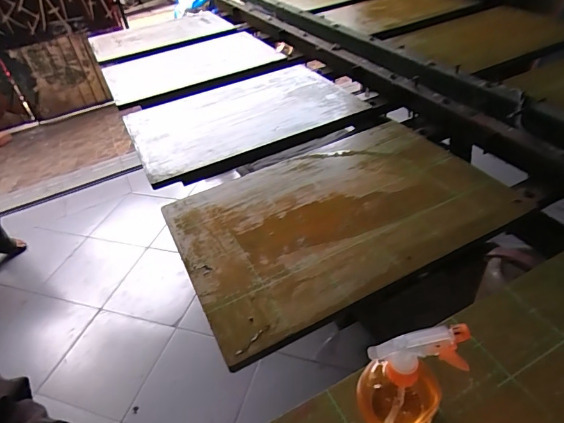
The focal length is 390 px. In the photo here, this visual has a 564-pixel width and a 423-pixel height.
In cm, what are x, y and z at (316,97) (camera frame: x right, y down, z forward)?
(9.5, -31.9, 109.4)

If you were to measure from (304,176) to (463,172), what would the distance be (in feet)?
1.040

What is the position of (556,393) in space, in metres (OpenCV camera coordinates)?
(0.322, 0.214, 0.460)

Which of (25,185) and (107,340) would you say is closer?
(107,340)

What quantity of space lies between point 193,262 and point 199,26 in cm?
145.7

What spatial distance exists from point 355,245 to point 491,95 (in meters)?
0.545

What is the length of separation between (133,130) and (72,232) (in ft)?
4.267

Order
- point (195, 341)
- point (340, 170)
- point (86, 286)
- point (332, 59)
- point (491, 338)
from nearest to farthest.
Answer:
1. point (491, 338)
2. point (340, 170)
3. point (332, 59)
4. point (195, 341)
5. point (86, 286)

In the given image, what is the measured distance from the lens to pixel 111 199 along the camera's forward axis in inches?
92.78

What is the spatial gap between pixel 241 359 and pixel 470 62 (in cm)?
99.9

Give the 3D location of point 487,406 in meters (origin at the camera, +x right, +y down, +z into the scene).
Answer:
(0.238, 0.226, 0.456)

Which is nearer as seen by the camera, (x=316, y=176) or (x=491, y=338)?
(x=491, y=338)

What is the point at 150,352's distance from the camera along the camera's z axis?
5.384ft

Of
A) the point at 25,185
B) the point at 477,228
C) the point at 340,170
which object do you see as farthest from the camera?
the point at 25,185

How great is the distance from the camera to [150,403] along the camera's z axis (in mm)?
1541

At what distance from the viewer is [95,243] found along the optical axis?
2.040m

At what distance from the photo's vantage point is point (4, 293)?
1.885 meters

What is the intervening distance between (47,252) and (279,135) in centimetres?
161.7

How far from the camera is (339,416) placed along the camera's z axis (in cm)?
46.7

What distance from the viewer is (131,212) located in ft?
7.301

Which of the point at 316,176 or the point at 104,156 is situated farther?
the point at 104,156

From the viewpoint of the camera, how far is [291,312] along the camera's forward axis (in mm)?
583

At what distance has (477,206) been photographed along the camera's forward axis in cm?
70.0
